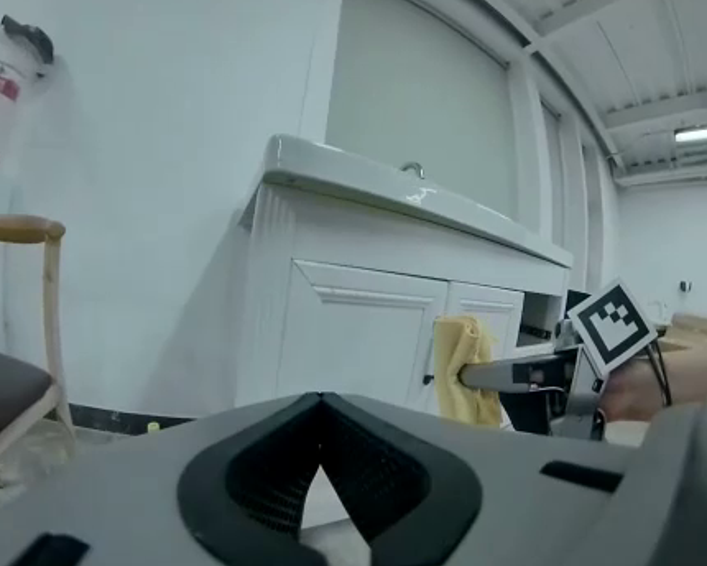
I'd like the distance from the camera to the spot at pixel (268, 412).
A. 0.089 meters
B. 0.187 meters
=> A. 0.089 meters
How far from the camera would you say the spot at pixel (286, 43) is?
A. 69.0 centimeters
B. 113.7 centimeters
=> A. 69.0 centimeters
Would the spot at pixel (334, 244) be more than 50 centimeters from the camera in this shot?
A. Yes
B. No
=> B. No
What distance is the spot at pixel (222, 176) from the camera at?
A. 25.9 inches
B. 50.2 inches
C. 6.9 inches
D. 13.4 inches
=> A. 25.9 inches
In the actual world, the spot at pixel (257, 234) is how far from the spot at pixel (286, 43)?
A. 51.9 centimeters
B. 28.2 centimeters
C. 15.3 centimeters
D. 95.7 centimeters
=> D. 95.7 centimeters
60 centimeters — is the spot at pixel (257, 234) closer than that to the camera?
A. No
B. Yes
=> B. Yes
